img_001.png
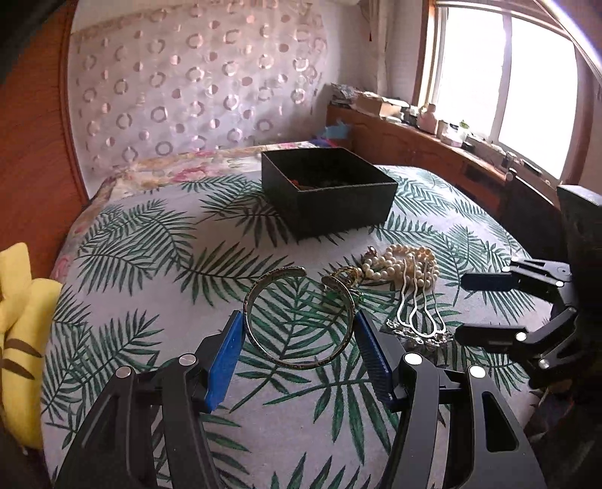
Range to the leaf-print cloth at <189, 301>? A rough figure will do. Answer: Depth: 17 centimetres.
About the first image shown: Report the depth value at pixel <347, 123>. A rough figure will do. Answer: It's roughly 182 centimetres from the lens.
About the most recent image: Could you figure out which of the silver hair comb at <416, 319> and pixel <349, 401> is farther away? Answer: The silver hair comb at <416, 319> is further away.
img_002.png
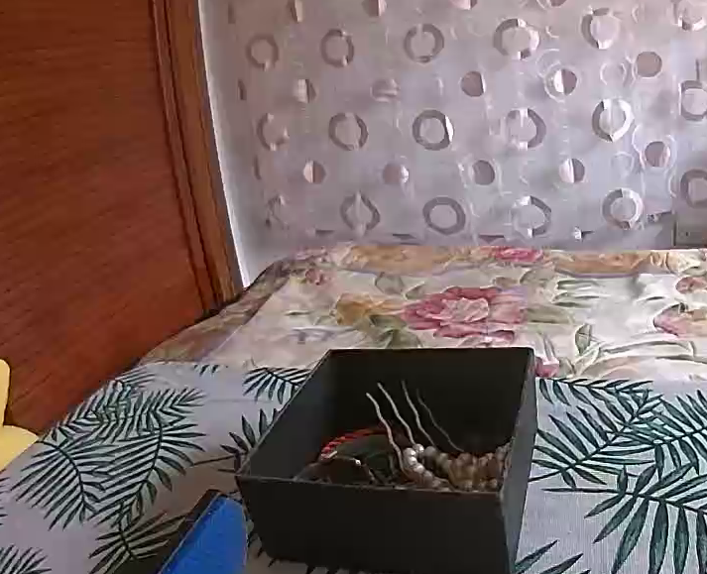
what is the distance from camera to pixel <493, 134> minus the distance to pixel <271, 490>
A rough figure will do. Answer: By about 181 centimetres.
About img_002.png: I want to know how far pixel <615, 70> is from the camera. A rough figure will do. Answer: It's about 185 centimetres away.
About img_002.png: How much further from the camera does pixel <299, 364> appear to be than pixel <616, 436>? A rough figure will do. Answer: I'd say 78 centimetres.
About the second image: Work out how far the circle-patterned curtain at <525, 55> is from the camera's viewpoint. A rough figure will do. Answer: 194 centimetres, roughly.
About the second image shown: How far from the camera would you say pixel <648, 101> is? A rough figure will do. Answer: Maybe 184 centimetres.
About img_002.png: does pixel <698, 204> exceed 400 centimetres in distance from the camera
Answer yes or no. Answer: no
